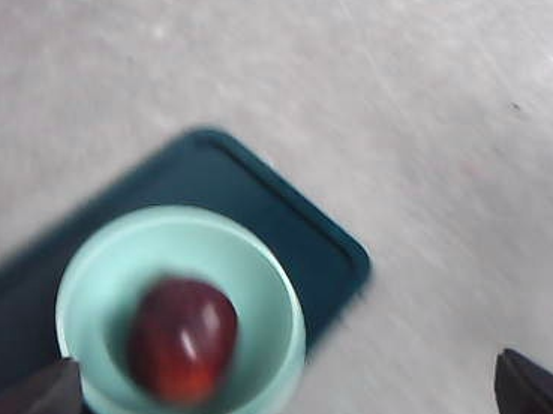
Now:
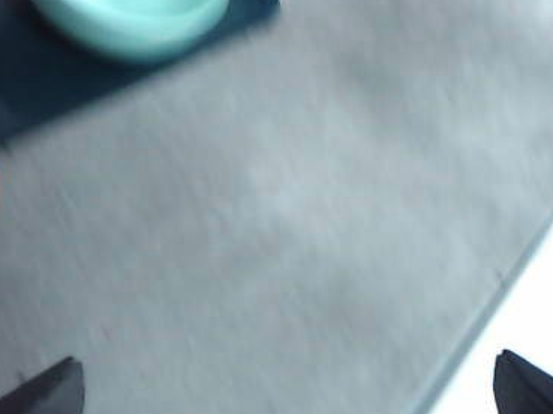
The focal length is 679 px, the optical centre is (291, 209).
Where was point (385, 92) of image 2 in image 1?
[508, 339]
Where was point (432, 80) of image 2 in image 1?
out of view
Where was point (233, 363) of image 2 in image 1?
out of view
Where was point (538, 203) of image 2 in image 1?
out of view
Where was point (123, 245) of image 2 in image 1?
out of view
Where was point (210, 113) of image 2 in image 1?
out of view
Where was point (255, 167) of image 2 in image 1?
out of view
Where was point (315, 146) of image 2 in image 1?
out of view
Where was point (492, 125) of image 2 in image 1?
out of view
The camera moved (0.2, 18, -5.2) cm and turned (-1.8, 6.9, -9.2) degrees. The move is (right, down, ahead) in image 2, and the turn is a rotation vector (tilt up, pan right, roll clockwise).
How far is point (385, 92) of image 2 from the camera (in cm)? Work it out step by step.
Match in image 1: (508, 339)
Lens distortion: small
Without the rotation = (508, 339) rotated by (1.8, -6.9, 9.2) degrees = (399, 339)
Parallax in y = 339 - 92 = 247 px
Pixels from centre = 339 - 209 = 130 px
Depth = (focal length * move down - pixels from centre * move ahead) / parallax = (679 * 18 - 130 * (-5.2)) / 247 = (12222 - (-676)) / 247 = 12898 / 247 = 52.2 cm
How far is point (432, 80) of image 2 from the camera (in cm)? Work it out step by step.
Match in image 1: out of view, so can't triangulate
Depth by eye: about 55.8 cm
